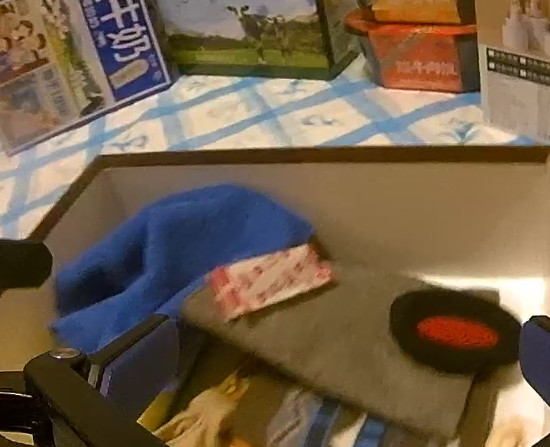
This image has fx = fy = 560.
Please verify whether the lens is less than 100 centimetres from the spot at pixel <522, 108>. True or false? True.
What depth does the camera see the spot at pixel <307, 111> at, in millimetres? Roughly 664 millimetres.
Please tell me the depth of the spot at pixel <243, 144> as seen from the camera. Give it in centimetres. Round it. Around 64 centimetres.
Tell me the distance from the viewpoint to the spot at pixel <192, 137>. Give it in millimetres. It's roughly 690 millimetres from the lens.
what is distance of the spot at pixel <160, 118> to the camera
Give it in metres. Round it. Approximately 0.75 metres.
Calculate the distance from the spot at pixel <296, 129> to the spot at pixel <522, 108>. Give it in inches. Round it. My estimate is 10 inches.
